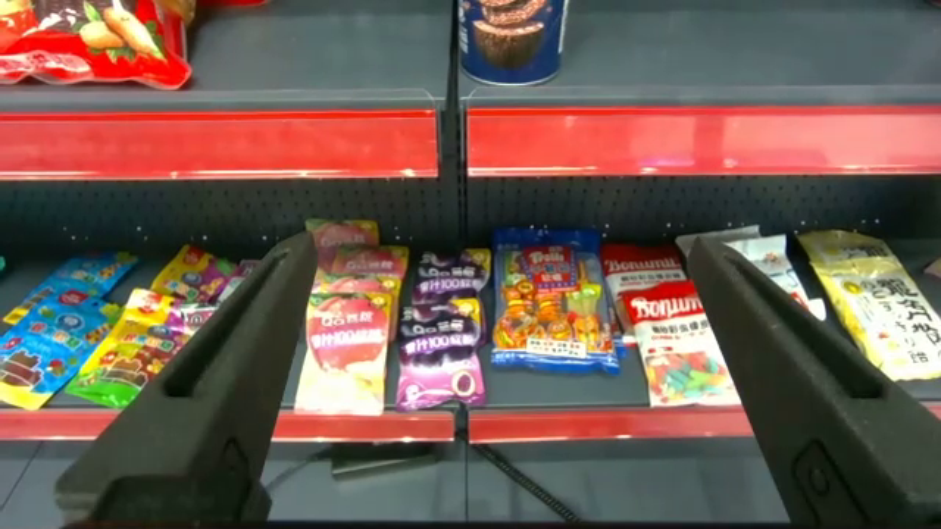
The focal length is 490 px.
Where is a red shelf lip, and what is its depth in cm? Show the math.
Location: (560, 140)
Endpoints: (703, 106), (703, 174)
Size in the image = 174 − 106 = 68 px
Physical size ≈ 4.0 cm
Distance = focal length × physical size / size in the image = 490 × 4.0 / 68 = 28.8 cm
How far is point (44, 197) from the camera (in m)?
0.726
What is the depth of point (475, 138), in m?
0.288
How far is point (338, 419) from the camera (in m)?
0.596
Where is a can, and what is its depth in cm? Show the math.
Location: (510, 28)
Endpoints: (460, 42), (562, 42)
Size in the image = 562 − 460 = 102 px
Physical size ≈ 6.1 cm
Distance = focal length × physical size / size in the image = 490 × 6.1 / 102 = 29.3 cm
